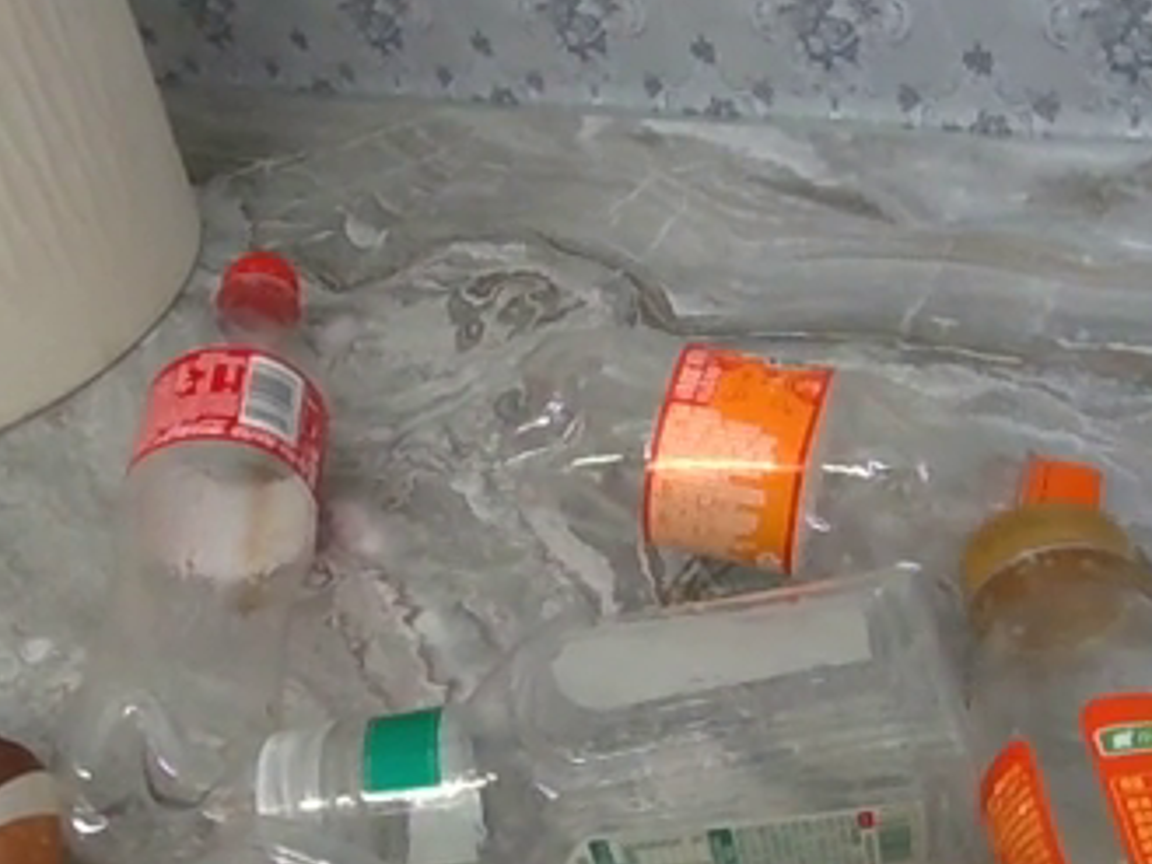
Robot gripper fingers open to 2.5 cm: is the orange-label bottle at pixel (747,452) narrow enough to fit between them? Return a boolean. Answer: False
can you tell me if the orange-capped bottle at pixel (1132,715) is down or up from the red-label bottle at pixel (222,452) in the picture? Answer: Down
Could you work out how the orange-label bottle at pixel (747,452) must move to reach the orange-capped bottle at pixel (1132,715), in terms of the camera's left/right, up/down and forward/back? Answer: Right by 4.8 cm, then down by 4.9 cm, then back by 10.1 cm
Along the horizontal axis of the image, is the red-label bottle at pixel (222,452) left or right of the orange-label bottle at pixel (747,452)? Answer: Left
Depth check: is the red-label bottle at pixel (222,452) closer to or farther from the camera than the orange-capped bottle at pixel (1132,715) is? Answer closer or farther. Answer: Farther
